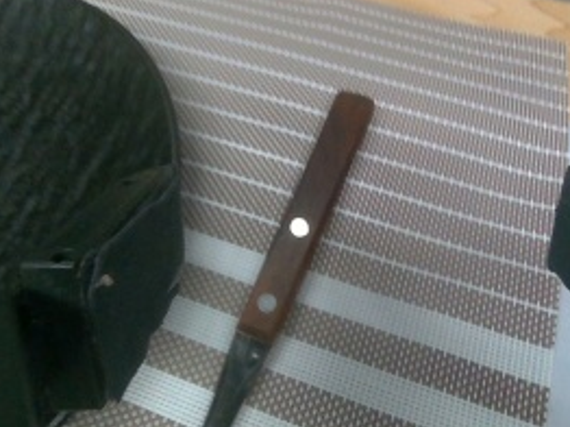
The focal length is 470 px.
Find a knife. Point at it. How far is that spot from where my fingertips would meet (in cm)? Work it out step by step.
Where the fingertips would meet: pixel (356, 195), depth: about 11.2 cm
Knife: pixel (307, 212), depth: about 16.4 cm
Forward = object depth - fingertip depth = 16.4 - 11.2 = 5.2 cm
Right of the fingertips: about -1.3 cm
Down from the fingertips: about 0.9 cm
Total distance = sqrt(forward^2 + right^2 + down^2) = sqrt(5.2^2 + (-1.3)^2 + 0.9^2) = 5.4 cm
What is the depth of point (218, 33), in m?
0.219
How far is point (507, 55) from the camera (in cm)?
22.2
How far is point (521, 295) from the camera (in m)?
0.158
